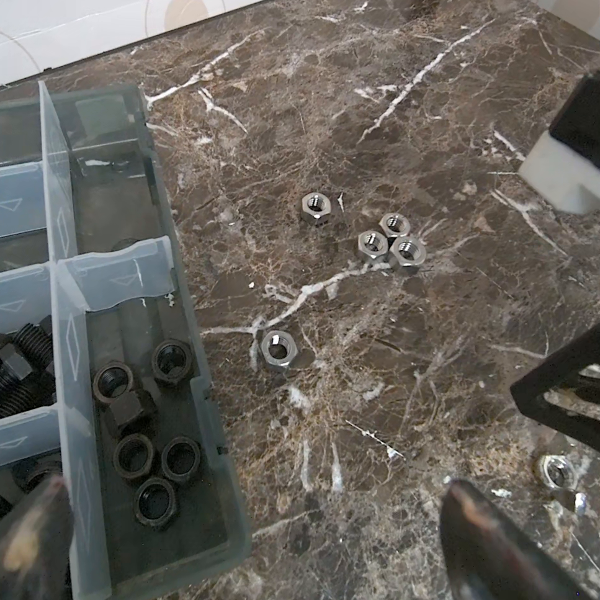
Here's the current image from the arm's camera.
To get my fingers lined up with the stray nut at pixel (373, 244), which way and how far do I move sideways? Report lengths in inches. 3.4in to the right or so.
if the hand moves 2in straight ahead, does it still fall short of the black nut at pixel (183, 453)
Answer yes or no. Yes.
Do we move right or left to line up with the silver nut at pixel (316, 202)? Right for the silver nut at pixel (316, 202).
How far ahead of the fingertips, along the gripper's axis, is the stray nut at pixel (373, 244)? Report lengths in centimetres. 21.8cm.
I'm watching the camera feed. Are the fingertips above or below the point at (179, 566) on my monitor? In the image, the fingertips are above the point at (179, 566).
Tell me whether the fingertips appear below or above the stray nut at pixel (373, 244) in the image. In the image, the fingertips are below the stray nut at pixel (373, 244).
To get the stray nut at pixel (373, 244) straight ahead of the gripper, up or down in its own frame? To aim directly at the stray nut at pixel (373, 244), the end effector must shift, in its own frame, down.
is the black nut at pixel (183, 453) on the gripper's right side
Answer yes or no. No.
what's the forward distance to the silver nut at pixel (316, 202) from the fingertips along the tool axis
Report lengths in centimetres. Approx. 24.5cm.
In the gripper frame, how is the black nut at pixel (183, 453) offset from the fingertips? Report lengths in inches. Move 1.5in to the left, 3.8in down and 3.7in forward.
